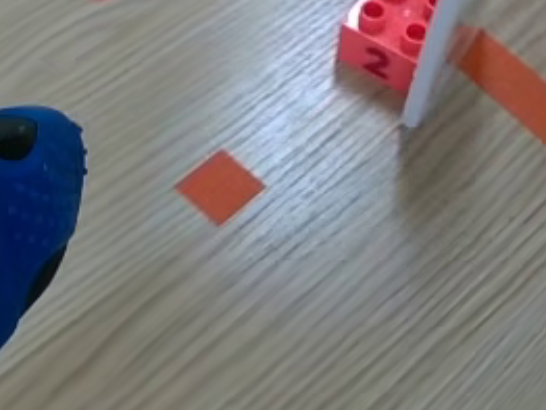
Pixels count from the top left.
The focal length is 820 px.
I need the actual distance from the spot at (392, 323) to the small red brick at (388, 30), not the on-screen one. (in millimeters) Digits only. 94
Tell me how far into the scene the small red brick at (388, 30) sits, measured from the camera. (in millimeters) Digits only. 263
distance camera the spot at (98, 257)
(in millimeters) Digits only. 250
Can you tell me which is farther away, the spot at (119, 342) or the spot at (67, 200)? spot at (119, 342)
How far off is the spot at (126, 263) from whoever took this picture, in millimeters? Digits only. 249
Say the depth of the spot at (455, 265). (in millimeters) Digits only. 250
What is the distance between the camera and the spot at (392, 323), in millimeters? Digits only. 242
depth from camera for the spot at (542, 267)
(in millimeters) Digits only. 250
